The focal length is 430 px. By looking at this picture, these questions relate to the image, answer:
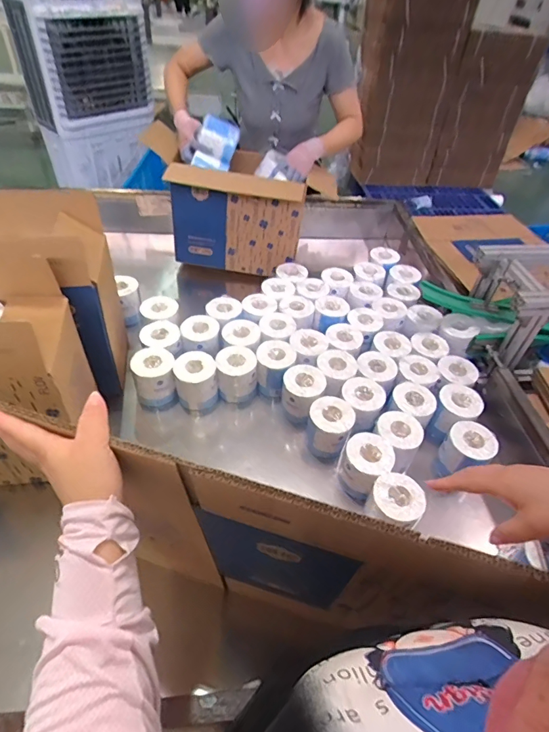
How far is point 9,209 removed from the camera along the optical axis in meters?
0.909

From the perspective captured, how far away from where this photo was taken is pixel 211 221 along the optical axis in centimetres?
136.3

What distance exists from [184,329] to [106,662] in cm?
87.3

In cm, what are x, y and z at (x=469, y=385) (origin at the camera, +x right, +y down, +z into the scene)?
(49.6, 4.9, 108.2)

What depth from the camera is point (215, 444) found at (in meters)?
1.048

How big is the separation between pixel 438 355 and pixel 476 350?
0.157 meters

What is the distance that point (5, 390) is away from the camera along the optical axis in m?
0.679

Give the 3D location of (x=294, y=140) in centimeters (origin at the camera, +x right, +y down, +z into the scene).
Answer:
(6.6, -74.3, 140.9)

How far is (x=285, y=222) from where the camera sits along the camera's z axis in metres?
1.339

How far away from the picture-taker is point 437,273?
1.437m

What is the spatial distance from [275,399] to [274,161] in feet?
2.522

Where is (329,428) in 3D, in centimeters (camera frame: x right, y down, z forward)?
(12.1, 13.7, 92.9)

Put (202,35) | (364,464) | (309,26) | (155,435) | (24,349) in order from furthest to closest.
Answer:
(202,35), (309,26), (155,435), (364,464), (24,349)

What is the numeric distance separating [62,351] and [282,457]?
51.5cm

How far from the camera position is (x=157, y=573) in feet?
2.864

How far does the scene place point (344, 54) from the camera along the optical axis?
1164 mm

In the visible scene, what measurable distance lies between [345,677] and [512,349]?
1134 mm

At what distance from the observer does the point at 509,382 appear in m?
1.053

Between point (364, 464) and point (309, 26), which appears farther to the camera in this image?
point (309, 26)

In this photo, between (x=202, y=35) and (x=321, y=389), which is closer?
(x=321, y=389)

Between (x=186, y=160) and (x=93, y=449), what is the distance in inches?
46.44

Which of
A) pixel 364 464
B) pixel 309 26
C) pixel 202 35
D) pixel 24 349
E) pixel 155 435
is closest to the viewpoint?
pixel 24 349

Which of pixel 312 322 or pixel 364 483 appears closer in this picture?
pixel 364 483
